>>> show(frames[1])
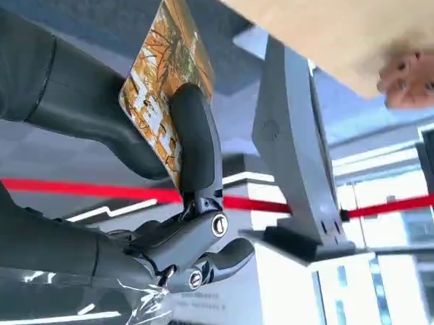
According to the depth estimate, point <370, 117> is 2.8 meters from the camera.
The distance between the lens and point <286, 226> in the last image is 1.2 meters.
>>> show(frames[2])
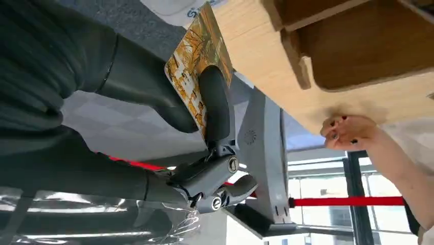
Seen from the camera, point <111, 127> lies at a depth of 2.8 meters.
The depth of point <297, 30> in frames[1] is 0.4 meters.
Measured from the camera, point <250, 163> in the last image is 1.3 meters away.
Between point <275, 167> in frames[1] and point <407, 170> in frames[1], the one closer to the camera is point <275, 167> in frames[1].
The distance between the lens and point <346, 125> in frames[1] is 2.9 meters.
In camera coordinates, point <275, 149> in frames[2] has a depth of 1.3 meters.
